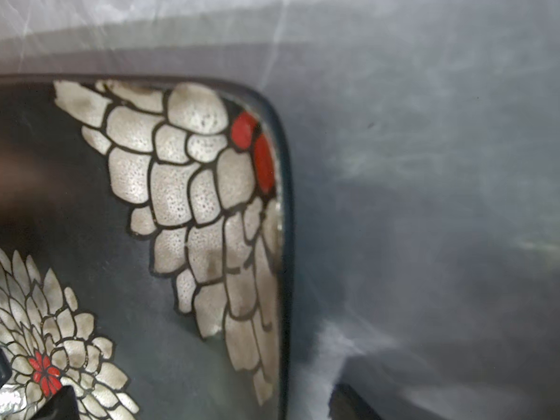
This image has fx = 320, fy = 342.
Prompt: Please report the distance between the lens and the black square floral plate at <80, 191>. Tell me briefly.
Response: The depth is 10.0 centimeters.

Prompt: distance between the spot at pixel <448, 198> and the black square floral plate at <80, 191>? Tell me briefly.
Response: Around 10.8 centimeters, point to point.

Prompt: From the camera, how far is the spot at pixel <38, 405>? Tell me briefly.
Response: Roughly 15.9 centimeters from the viewpoint.

